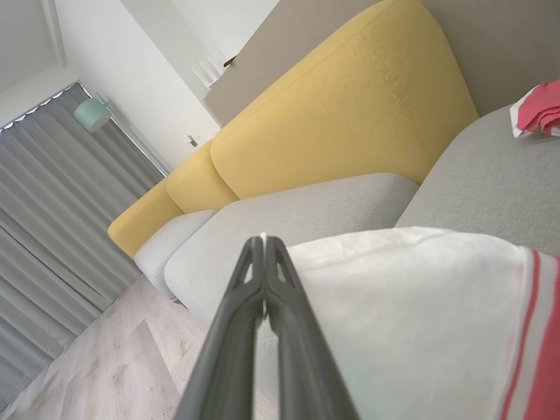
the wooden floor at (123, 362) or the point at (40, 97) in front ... the wooden floor at (123, 362)
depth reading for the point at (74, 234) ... 282 centimetres
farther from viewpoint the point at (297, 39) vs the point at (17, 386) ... the point at (17, 386)
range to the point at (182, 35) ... 170 centimetres
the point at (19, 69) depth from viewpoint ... 249 centimetres
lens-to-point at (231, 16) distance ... 150 centimetres
